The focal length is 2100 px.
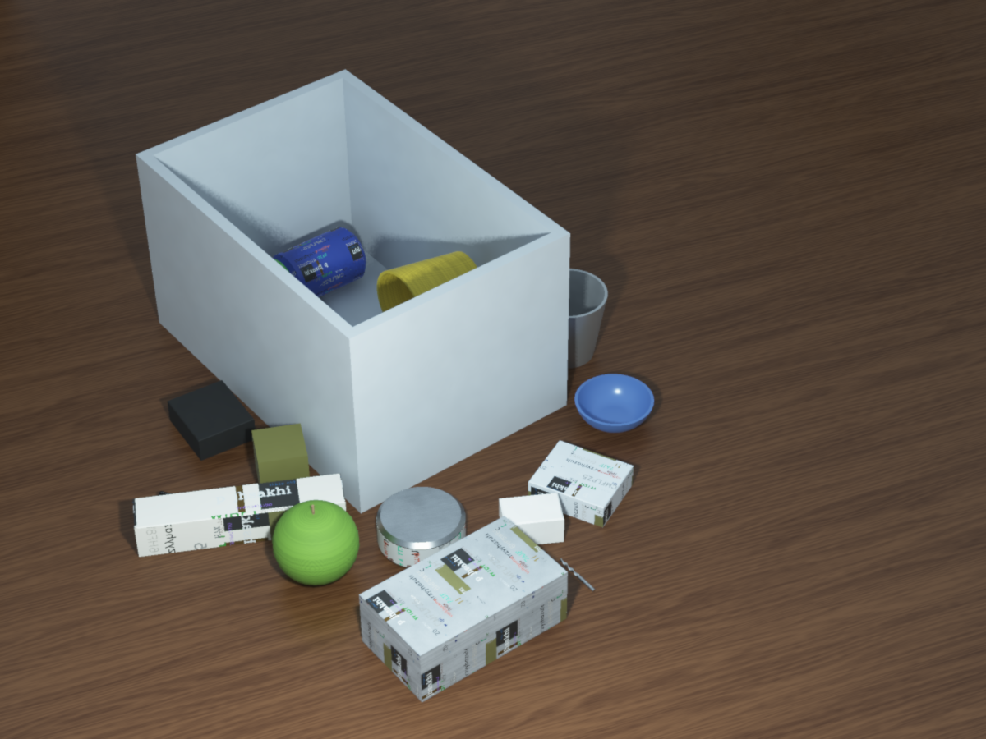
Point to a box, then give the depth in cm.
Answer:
(211,419), 211.9 cm

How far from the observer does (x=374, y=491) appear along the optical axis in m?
2.05

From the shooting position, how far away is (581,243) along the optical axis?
2389 millimetres

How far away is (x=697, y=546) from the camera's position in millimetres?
2016

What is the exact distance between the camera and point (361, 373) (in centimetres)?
194.7

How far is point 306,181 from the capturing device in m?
2.30

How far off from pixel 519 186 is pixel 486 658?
75.1 cm

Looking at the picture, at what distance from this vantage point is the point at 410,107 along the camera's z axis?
2.61 meters

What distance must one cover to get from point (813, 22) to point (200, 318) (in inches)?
39.61

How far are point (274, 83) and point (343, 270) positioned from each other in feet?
1.50

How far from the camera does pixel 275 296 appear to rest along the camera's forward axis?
6.580 ft

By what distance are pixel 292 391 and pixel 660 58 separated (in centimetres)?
85.6

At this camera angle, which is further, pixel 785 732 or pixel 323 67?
pixel 323 67

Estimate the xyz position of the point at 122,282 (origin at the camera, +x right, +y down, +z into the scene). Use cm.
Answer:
(-41.2, -9.7, 234.0)

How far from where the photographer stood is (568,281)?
2.07m

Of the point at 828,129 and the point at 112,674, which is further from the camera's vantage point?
the point at 828,129

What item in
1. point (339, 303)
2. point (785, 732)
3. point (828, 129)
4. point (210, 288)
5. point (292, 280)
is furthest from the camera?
point (828, 129)

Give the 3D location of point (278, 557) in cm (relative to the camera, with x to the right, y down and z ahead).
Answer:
(-19.9, 17.5, 195.2)
